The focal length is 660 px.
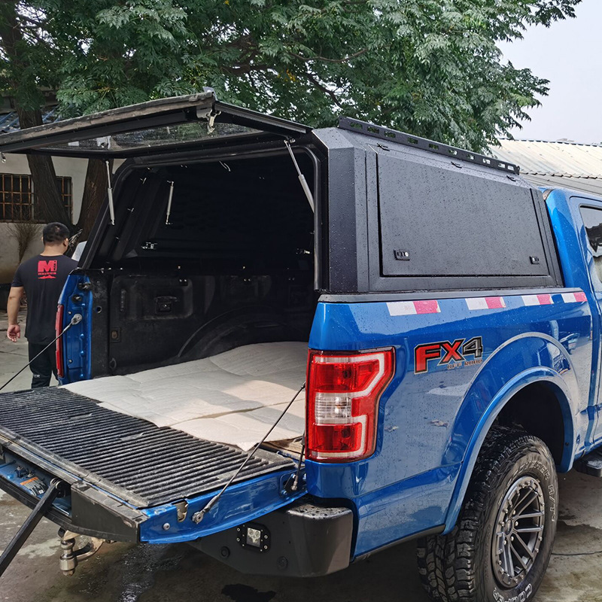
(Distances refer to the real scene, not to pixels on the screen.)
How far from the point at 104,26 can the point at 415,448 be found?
256 inches

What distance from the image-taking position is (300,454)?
2.48 meters

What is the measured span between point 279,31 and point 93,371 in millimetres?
6242

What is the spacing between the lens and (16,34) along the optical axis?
10.9m

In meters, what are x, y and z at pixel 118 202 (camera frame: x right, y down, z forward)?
(-1.10, -0.59, 3.97)

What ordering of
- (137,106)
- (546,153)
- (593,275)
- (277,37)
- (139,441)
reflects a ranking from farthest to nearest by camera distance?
(546,153), (277,37), (593,275), (139,441), (137,106)

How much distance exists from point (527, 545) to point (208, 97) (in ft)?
8.12

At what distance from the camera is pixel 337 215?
2.55m

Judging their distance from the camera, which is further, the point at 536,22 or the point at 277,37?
the point at 536,22

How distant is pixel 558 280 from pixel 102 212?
105 inches

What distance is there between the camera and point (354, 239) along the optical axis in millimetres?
2506

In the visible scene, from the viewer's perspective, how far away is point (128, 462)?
2678 millimetres

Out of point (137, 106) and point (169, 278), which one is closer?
point (137, 106)

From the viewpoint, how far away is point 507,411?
3346mm

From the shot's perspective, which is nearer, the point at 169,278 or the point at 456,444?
the point at 456,444

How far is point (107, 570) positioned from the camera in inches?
139

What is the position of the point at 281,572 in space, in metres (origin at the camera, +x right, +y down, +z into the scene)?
(-0.07, 0.93, 2.26)

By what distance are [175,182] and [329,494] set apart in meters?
2.50

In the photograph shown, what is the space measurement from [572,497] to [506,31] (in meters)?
7.97

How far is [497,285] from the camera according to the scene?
315 centimetres

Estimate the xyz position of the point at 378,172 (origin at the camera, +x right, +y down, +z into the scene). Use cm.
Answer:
(31, -52, 266)

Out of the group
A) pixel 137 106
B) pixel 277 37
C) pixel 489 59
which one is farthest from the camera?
pixel 489 59

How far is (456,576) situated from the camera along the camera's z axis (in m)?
2.76
